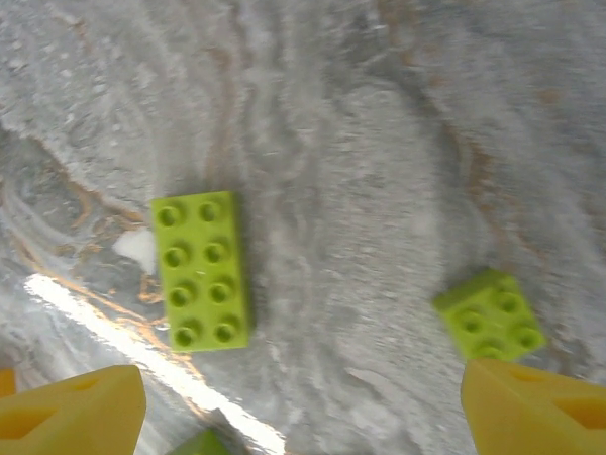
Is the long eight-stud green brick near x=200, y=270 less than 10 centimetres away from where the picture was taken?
no
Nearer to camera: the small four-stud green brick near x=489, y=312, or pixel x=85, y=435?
pixel x=85, y=435
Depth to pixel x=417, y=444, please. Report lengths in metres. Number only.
0.181
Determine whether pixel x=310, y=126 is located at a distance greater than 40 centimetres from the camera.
no
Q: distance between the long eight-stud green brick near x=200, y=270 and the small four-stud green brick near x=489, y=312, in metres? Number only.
0.116
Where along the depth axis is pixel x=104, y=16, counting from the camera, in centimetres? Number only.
16.8
